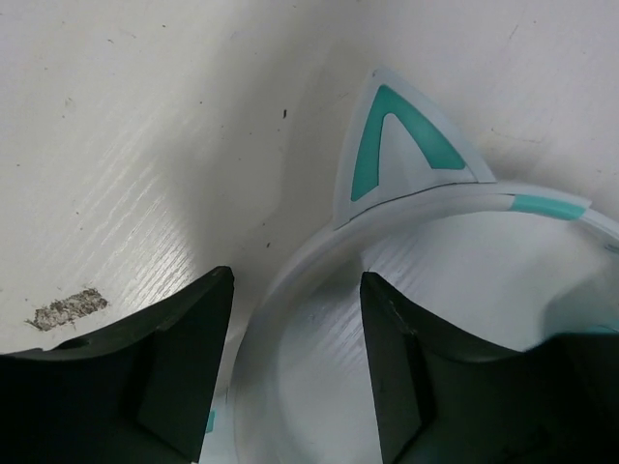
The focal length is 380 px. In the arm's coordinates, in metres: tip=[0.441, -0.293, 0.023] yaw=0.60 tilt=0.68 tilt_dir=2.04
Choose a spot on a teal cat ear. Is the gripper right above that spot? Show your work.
Teal cat ear: at (402, 150)
Where the gripper would land: (294, 277)
Gap right in the image ≈ 0.033 m
Gap up in the image ≈ 0.049 m
Image right, in the arm's axes = (cos(yaw), sin(yaw)) = (cos(0.60), sin(0.60)) = (0.825, 0.565)
Image up, in the arm's axes = (-sin(yaw), cos(yaw)) = (-0.565, 0.825)
Move = gap right × image right + gap up × image up = 0.033 × (0.825, 0.565) + 0.049 × (-0.565, 0.825) = (0.000, 0.059) m
Goal = tip + move = (0.441, -0.293) + (0.000, 0.059) = (0.441, -0.234) m
Distance to move = √(0.000² + 0.059²) = 0.059 m
Lined up (within 0.02 m)? 0.059 ≥ 0.02, so no
